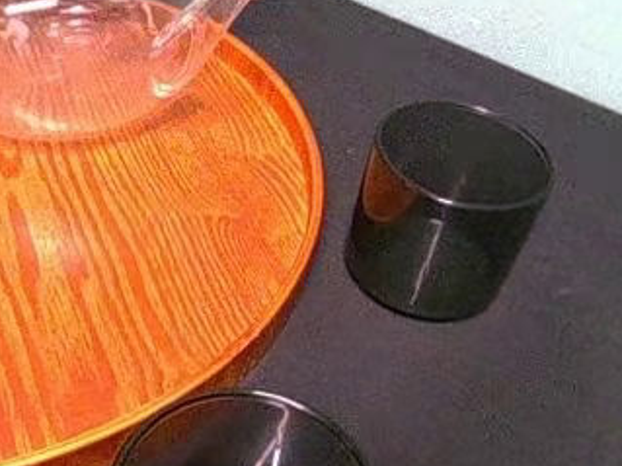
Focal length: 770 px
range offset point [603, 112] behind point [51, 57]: 12.7 cm
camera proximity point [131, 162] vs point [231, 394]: point [231, 394]
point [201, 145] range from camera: 36.2 cm
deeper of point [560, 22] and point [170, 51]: point [560, 22]
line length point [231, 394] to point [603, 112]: 31.7 cm
